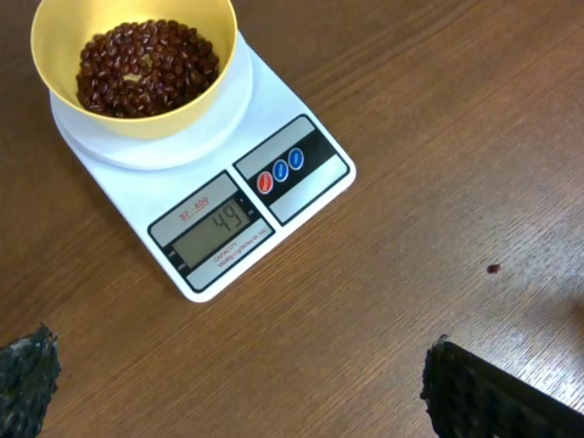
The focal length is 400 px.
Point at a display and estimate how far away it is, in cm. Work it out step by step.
Pixel: (226, 220)
Opposite edges: (181, 256), (241, 209)
Span in the image = sqrt((241 - 181)^2 + (256 - 209)^2) = 76 px
True span ≈ 5.2 cm
Depth = focal length * true span / span in the image = 400 * 5.2 / 76 = 27.4 cm
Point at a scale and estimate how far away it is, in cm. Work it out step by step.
Pixel: (215, 187)
Opposite edges: (116, 208), (279, 79)
Span in the image = sqrt((279 - 116)^2 + (208 - 79)^2) = 208 px
True span ≈ 15.1 cm
Depth = focal length * true span / span in the image = 400 * 15.1 / 208 = 29.0 cm
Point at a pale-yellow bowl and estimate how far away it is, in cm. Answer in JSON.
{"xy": [69, 20], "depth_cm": 25.0}
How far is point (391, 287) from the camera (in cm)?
28.0
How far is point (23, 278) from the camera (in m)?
0.270
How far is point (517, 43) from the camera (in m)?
0.346
